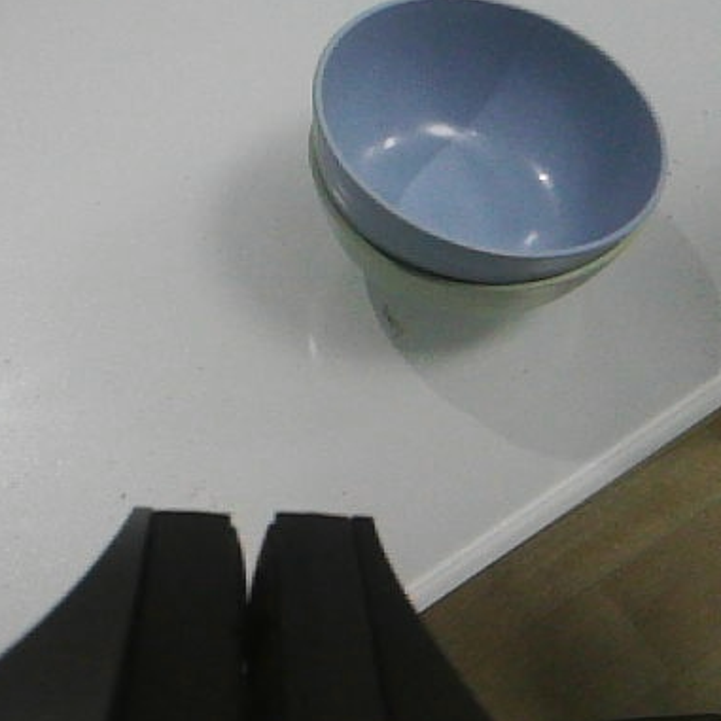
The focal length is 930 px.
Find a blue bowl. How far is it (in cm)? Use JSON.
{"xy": [489, 148], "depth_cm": 40.4}
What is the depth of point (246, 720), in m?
0.081
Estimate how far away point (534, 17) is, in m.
0.383
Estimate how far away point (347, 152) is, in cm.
38.1
